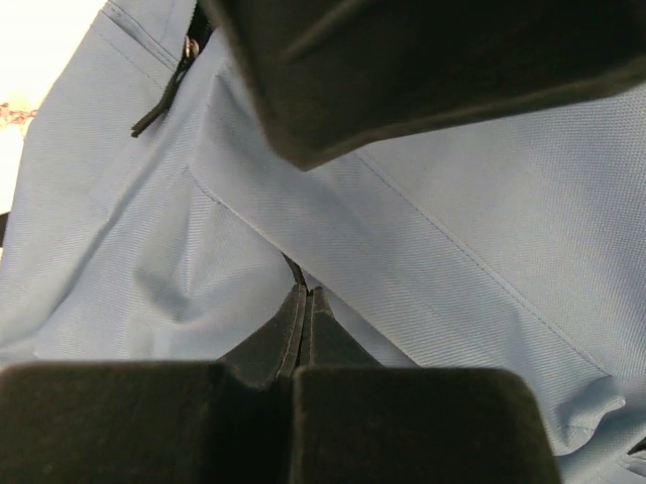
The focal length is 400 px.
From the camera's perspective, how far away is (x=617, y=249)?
0.173 m

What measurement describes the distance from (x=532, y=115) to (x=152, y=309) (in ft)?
0.629

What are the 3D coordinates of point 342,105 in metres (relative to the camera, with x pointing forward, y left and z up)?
(0.080, -0.003, 0.029)

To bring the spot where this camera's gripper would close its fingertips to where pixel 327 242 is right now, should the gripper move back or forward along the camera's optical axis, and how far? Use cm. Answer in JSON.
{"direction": "forward", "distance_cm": 2.8}

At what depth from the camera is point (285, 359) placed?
0.273ft

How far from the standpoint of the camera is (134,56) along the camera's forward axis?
181 mm

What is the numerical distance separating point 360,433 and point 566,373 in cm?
19.6

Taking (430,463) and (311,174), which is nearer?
(430,463)

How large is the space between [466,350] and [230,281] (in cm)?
11.2

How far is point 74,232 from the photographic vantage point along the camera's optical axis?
0.201 m

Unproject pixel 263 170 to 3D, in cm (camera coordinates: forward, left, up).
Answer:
(17.5, 2.7, 3.4)

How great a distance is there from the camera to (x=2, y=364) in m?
0.225

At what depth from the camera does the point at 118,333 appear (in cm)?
19.4

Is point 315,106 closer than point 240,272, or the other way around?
point 315,106

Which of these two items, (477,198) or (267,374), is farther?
(477,198)

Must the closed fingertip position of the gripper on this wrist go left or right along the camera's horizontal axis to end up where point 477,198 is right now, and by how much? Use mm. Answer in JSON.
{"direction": "right", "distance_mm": 76}

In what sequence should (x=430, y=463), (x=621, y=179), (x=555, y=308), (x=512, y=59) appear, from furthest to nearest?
(x=555, y=308) → (x=621, y=179) → (x=512, y=59) → (x=430, y=463)

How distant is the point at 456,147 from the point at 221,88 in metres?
0.108

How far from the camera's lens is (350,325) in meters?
0.181

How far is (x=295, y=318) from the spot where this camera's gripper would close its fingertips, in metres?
0.037

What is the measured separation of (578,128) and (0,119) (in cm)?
30.5

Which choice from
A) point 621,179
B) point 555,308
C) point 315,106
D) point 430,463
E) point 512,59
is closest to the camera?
point 430,463

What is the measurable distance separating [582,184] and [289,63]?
0.494 feet

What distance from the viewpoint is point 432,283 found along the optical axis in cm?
18.2

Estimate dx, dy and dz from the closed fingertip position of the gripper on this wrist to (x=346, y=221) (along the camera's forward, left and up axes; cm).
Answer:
(3.2, -1.6, 3.0)

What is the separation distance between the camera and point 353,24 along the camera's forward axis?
6.3 cm

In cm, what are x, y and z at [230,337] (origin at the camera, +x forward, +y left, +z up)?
(18.8, 4.5, -4.3)
